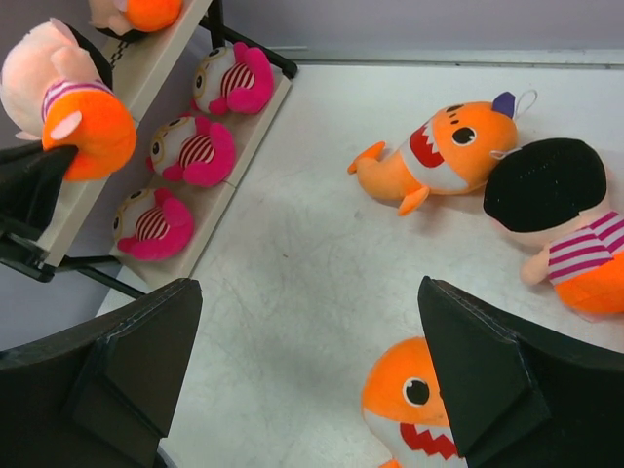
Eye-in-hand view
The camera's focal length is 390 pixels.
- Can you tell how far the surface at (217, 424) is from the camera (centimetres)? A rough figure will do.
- 54 centimeters from the camera.
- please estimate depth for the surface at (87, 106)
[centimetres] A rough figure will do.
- 31 centimeters, roughly.
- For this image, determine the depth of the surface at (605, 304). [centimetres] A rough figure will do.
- The depth is 33 centimeters.
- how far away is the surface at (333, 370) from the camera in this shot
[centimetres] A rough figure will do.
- Roughly 48 centimeters.
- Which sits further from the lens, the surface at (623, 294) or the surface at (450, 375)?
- My answer is the surface at (623, 294).
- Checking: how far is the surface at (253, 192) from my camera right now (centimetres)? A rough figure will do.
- It's about 68 centimeters away.
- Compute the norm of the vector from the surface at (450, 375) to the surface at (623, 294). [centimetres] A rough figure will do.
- approx 30 centimeters
